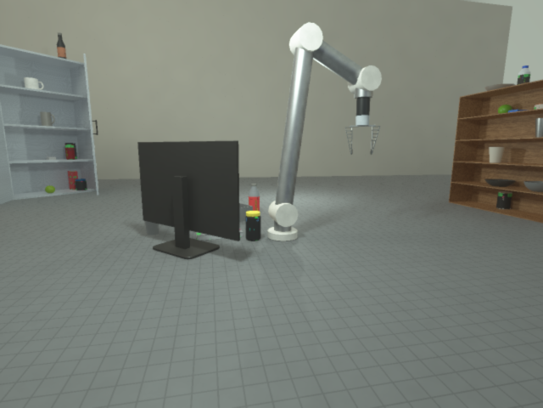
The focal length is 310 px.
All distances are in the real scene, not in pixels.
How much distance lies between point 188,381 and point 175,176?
30.26 inches

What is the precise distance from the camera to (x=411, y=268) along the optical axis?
1.00 metres

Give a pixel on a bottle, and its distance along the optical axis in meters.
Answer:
[254, 197], 1.778 meters

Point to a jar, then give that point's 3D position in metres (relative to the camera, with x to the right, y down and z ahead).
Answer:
(253,225), at (-0.075, 0.089, 1.270)

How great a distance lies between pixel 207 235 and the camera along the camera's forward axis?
51.27 inches

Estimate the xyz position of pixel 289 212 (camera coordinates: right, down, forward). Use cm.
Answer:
(7.6, 3.4, 127.9)

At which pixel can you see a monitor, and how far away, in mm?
(191,192), 1124 mm

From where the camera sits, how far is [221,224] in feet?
3.48

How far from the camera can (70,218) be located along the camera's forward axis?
1.69 metres

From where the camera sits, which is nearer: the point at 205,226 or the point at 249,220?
the point at 205,226

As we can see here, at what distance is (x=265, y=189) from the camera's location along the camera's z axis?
2.92 metres

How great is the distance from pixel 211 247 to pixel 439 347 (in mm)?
804

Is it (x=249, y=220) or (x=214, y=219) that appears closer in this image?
(x=214, y=219)

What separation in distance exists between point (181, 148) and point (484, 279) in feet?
3.53

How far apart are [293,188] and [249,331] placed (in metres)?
0.73

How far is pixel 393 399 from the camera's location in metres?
0.47

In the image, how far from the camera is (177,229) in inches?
45.51

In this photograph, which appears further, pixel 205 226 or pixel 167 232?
pixel 167 232

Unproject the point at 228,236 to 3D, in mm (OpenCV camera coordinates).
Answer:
(-146, 112, 1050)

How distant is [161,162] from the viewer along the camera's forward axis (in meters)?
1.20
